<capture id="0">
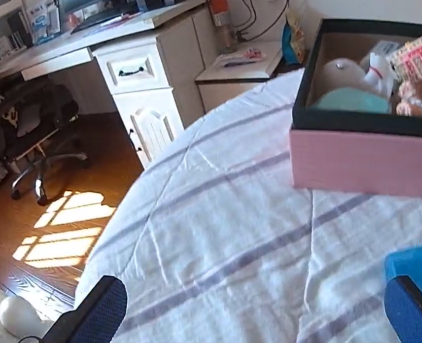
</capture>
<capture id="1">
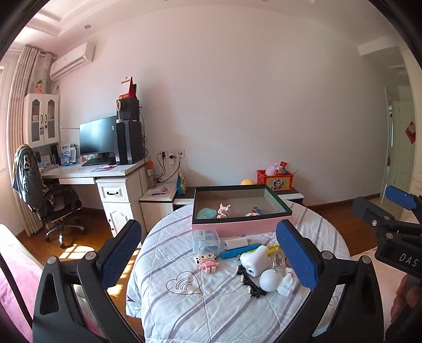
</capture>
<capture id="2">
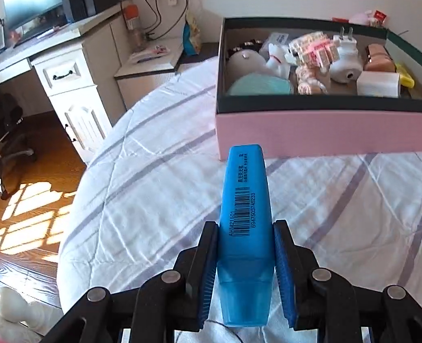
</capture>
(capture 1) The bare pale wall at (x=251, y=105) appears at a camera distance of 58 in.
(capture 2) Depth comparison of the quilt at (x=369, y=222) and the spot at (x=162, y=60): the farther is the spot at (x=162, y=60).
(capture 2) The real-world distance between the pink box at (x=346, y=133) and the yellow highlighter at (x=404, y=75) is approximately 6 in.
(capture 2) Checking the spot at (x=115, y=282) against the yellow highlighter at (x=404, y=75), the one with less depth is the spot at (x=115, y=282).
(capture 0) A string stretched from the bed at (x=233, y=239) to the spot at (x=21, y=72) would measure 66 in.
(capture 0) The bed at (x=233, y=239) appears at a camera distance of 7 in.
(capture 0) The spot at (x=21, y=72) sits 54 in from the camera.
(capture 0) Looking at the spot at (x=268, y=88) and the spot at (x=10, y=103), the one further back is the spot at (x=10, y=103).
